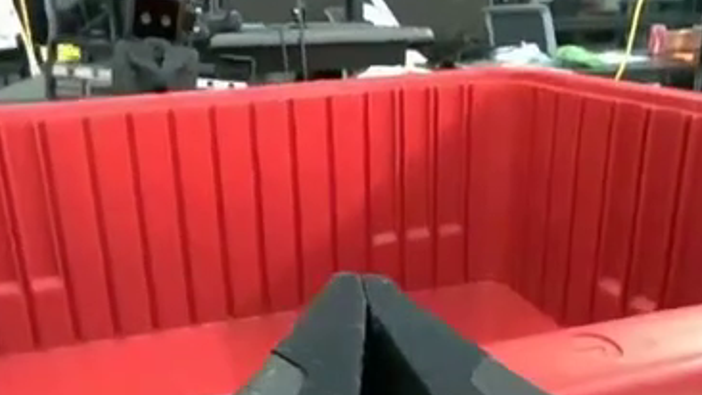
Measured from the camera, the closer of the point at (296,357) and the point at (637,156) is the point at (296,357).
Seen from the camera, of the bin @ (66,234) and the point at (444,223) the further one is the point at (444,223).
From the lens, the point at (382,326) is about 9 centimeters away.
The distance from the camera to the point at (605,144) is 35 centimeters.
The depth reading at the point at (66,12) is 52 centimeters.
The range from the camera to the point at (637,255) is 33 centimeters.
